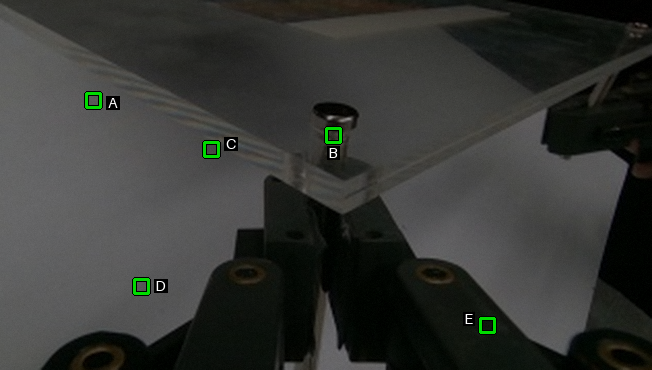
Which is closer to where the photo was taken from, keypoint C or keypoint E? Keypoint E is nearer.
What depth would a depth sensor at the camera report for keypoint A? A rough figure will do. 237 mm, roughly.
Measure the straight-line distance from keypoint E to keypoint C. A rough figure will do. 211 mm or so.
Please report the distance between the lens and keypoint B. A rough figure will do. The camera is 81 mm from keypoint B.
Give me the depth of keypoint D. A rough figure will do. About 182 mm from the camera.
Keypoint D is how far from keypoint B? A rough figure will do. About 139 mm apart.
